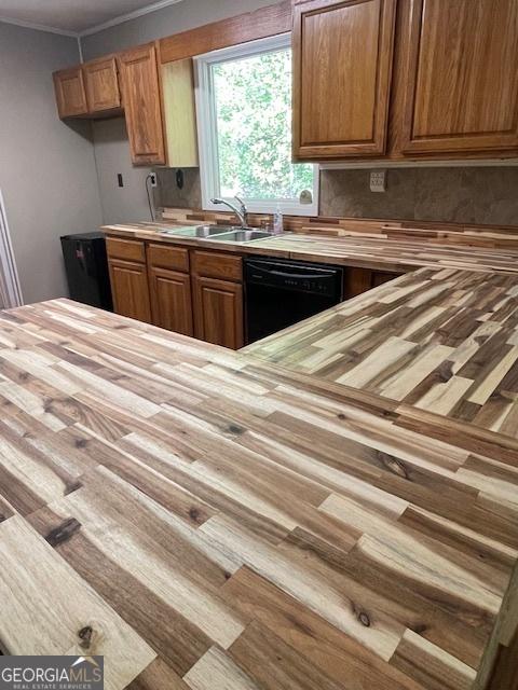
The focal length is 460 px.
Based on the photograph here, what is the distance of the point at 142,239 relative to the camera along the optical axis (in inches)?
132

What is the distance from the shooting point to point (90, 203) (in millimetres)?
4590

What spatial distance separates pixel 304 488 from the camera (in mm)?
633

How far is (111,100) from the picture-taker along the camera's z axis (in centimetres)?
356

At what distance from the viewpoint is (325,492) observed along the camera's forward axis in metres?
0.63

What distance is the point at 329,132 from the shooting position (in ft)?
8.05

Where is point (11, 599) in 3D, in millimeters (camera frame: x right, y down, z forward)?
(-263, 271, 485)

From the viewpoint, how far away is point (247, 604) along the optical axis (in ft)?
1.55

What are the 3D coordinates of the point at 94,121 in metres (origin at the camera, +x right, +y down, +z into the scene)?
(-1.57, -2.14, 4.36)

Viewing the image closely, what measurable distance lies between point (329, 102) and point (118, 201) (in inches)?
107

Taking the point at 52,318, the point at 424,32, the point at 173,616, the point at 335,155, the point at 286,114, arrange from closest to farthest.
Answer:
the point at 173,616 < the point at 52,318 < the point at 424,32 < the point at 335,155 < the point at 286,114

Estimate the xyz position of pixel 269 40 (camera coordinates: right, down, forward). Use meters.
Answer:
(0.07, -1.97, 2.95)

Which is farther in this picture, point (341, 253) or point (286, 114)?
point (286, 114)

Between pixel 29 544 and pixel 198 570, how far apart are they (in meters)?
0.21

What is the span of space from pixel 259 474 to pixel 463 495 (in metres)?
0.28

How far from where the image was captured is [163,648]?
0.43 m

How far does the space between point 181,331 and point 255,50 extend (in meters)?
1.99

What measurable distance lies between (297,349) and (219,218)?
2767 mm

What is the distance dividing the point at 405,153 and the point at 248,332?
1.31m

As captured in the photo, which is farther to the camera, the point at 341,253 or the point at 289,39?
the point at 289,39

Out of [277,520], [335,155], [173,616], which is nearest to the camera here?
[173,616]

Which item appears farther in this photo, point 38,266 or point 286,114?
point 38,266

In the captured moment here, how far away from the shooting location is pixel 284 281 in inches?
97.7
